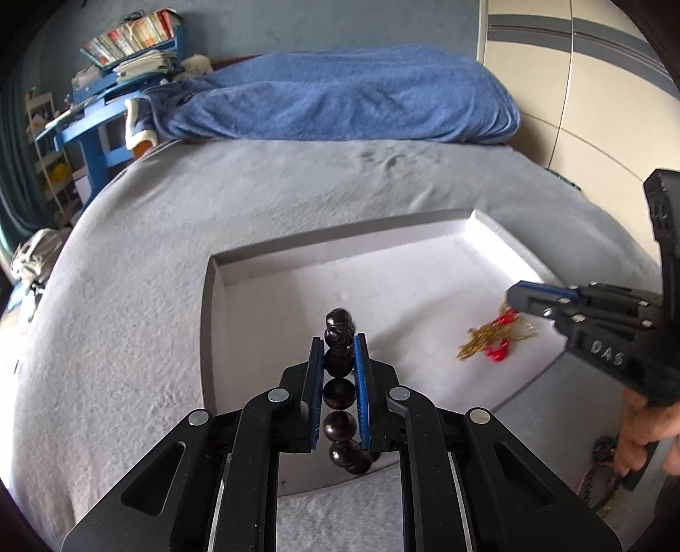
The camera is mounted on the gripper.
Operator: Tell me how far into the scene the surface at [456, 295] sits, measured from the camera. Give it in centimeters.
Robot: 22 centimeters
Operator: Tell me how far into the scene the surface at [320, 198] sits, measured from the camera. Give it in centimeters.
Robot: 36 centimeters
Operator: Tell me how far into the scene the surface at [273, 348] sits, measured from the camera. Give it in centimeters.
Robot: 18 centimeters
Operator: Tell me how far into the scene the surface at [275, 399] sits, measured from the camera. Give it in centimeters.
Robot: 7 centimeters
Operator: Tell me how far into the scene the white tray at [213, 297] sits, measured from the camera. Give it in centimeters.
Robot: 19 centimeters
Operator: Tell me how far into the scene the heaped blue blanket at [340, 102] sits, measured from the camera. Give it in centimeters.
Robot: 66 centimeters
